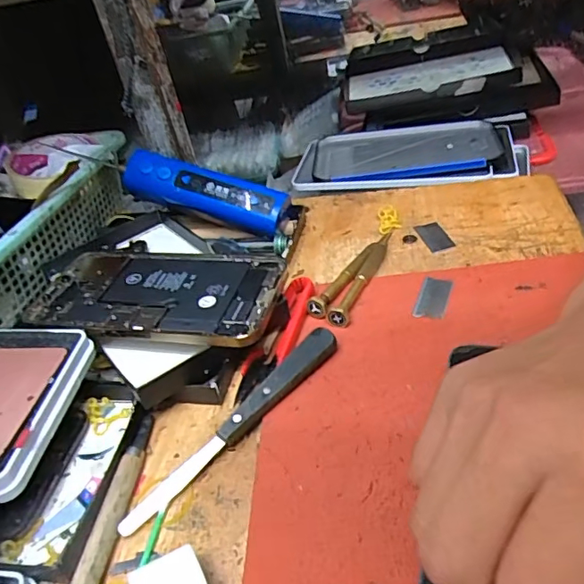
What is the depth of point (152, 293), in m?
0.33
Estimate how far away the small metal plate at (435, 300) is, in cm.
33.1
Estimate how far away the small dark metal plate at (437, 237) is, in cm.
39.8
